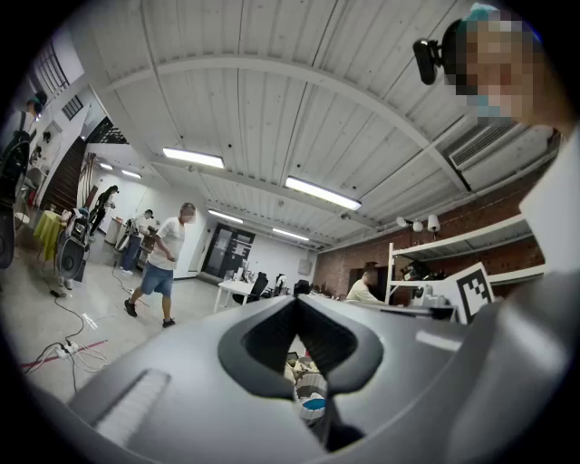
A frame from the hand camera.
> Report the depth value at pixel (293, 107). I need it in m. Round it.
1.20
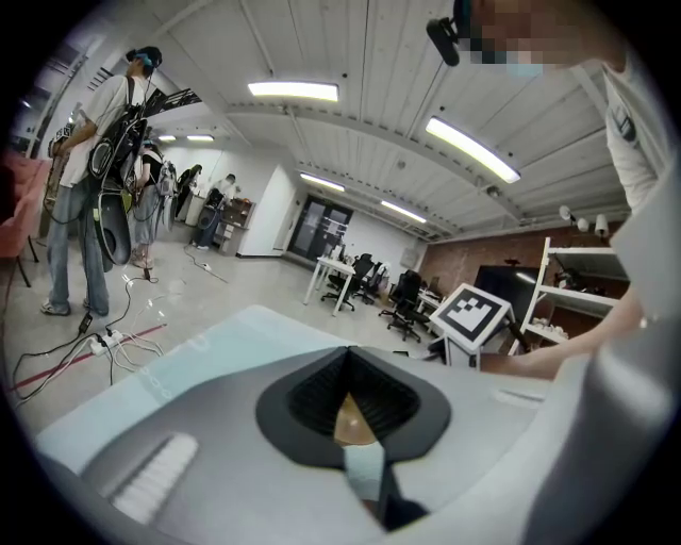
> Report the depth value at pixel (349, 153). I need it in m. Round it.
2.84
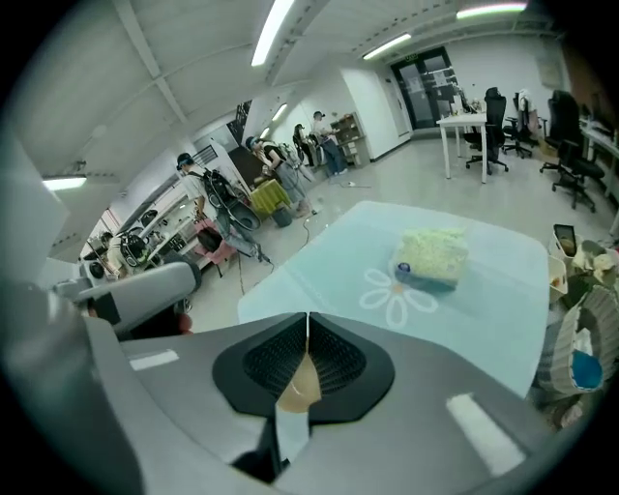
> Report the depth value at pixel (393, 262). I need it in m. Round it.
0.32
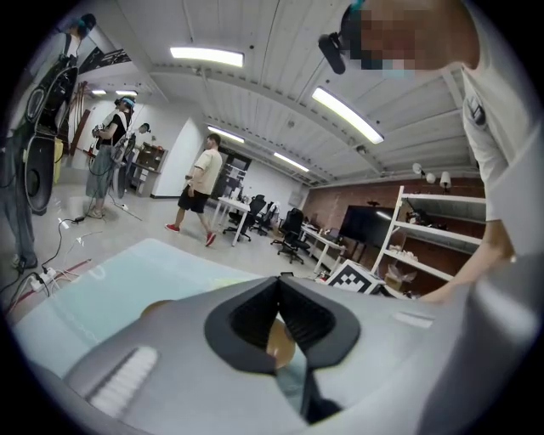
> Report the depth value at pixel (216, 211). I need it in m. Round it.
2.16
